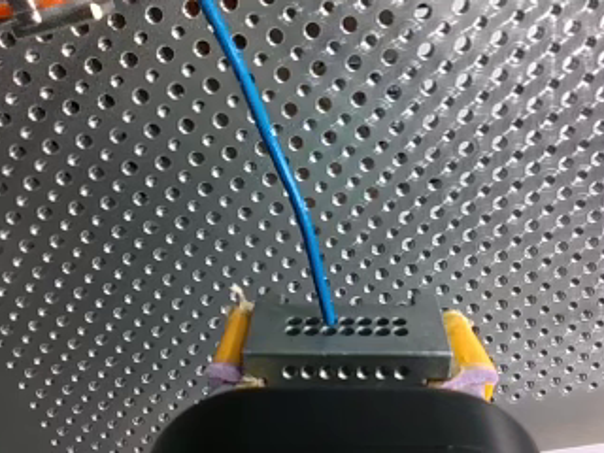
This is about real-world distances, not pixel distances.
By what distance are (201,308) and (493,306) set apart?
20.4 cm

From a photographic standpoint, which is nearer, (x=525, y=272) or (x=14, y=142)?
(x=14, y=142)

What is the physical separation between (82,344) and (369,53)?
0.28 metres

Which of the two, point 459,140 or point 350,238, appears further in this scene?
point 350,238

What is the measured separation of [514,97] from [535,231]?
9.2 cm

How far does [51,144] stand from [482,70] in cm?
25.1

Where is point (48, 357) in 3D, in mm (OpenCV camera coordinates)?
(-179, 93, 415)

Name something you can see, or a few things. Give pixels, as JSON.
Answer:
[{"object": "thin blue cable", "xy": [278, 161]}]

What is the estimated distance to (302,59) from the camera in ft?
1.03

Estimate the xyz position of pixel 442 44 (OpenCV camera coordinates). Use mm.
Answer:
(77, -100, 310)

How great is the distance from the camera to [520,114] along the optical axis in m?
0.33

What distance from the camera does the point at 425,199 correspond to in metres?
0.36

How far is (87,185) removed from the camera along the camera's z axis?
35.3cm

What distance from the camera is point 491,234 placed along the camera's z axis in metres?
0.36

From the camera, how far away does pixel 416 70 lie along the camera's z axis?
31.9cm

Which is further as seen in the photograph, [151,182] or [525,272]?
[525,272]

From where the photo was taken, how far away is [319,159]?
1.131 ft

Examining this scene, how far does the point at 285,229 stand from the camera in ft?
1.20
